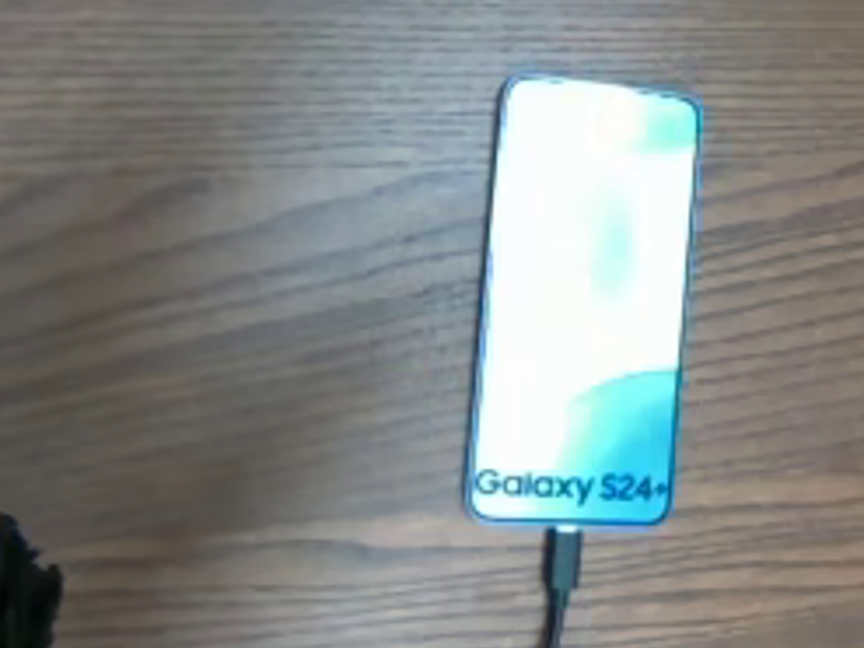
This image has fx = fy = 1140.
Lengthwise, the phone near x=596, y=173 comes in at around 158 millimetres.
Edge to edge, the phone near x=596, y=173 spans 73 millimetres.
